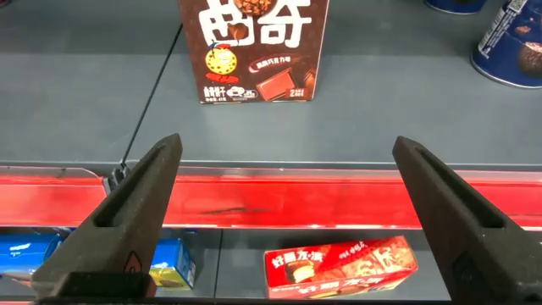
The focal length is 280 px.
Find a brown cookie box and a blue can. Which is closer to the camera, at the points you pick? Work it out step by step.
Brown cookie box: pixel (253, 51), depth ≈ 18.6 cm
Blue can: pixel (517, 47), depth ≈ 21.7 cm
Depths: 18.6 < 21.7
Closer: brown cookie box
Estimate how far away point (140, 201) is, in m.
0.084
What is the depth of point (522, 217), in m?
0.189
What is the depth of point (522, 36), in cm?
21.2
